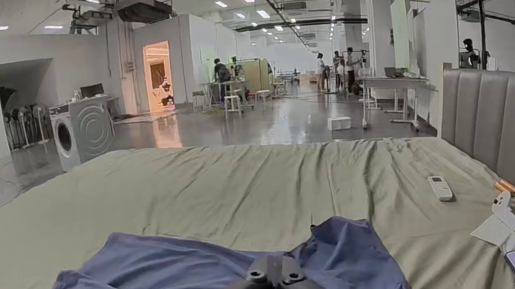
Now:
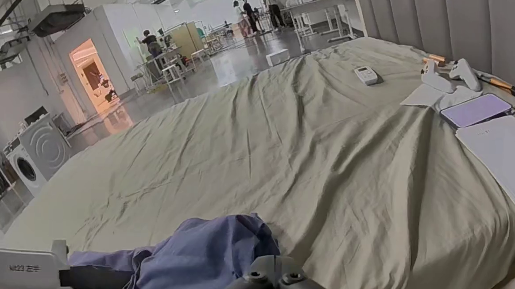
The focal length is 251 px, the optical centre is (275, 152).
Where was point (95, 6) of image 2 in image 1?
[181, 13]
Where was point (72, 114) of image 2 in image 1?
[126, 103]
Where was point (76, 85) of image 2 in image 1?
[139, 78]
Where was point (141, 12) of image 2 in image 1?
[221, 33]
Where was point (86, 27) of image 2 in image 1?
[167, 28]
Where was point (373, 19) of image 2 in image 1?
[452, 123]
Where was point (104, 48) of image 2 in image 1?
[177, 55]
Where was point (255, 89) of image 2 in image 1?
[323, 162]
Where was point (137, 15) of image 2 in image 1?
[217, 35]
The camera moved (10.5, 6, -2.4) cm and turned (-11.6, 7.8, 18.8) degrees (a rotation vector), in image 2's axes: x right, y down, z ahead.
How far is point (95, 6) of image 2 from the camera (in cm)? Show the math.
In image 1: (181, 13)
Lens distortion: too large to triangulate
Depth ≈ 550.6 cm
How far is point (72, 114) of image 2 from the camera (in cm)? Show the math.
In image 1: (126, 103)
Lens distortion: too large to triangulate
Depth ≈ 593.9 cm
